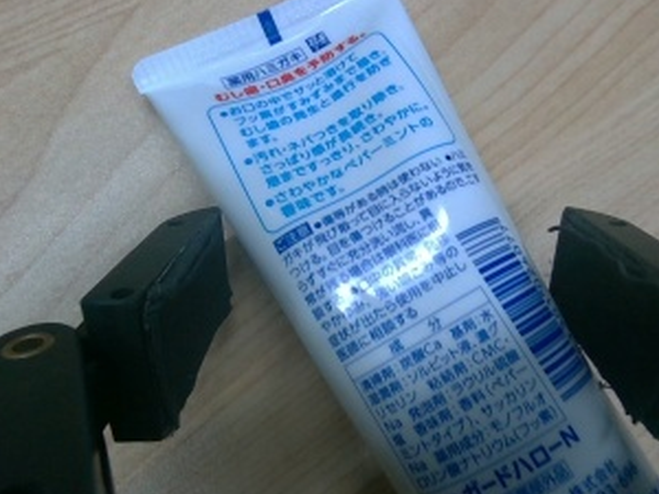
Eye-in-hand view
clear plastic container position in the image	Clear plastic container not visible.
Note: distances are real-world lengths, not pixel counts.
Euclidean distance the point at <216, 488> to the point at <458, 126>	9.1 cm.
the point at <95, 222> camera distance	10.6 cm.
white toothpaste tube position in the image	<383, 247>
